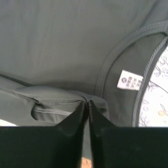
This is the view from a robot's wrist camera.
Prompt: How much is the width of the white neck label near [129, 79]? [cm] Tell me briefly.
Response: Around 3.1 centimeters, I'd say.

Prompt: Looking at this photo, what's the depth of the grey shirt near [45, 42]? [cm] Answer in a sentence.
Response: I'd say 22.0 centimeters.

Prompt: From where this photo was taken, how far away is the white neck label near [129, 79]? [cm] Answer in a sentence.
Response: The white neck label near [129, 79] sits about 20.0 centimeters away.

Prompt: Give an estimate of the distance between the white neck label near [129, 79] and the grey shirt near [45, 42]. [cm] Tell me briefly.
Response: About 14.3 centimeters apart.

